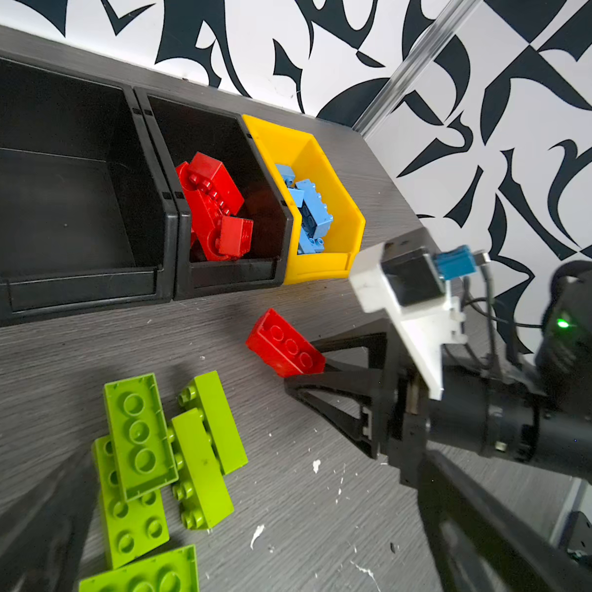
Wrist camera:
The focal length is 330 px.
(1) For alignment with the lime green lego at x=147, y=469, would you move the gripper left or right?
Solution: Pretty sure it's left.
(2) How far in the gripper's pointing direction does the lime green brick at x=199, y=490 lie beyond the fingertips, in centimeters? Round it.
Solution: Around 7cm to go.
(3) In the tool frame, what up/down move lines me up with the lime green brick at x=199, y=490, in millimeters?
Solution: It's 111mm down.
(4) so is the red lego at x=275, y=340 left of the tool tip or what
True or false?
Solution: False
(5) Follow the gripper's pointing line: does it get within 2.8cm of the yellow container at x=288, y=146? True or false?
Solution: False
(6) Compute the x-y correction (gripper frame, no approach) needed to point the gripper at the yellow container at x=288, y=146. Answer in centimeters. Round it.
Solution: It's 5cm right and 4cm up.
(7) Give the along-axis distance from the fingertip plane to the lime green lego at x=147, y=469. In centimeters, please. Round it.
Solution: Approx. 7cm.
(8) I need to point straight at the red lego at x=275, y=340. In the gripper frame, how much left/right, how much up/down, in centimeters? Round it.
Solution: It's 2cm right and 7cm down in the gripper's frame.
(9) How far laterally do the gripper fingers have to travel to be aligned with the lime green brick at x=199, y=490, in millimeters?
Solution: 31mm left, approximately.
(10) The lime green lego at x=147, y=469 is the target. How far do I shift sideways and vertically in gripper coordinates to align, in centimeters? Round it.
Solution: Shift 6cm left and 9cm down.
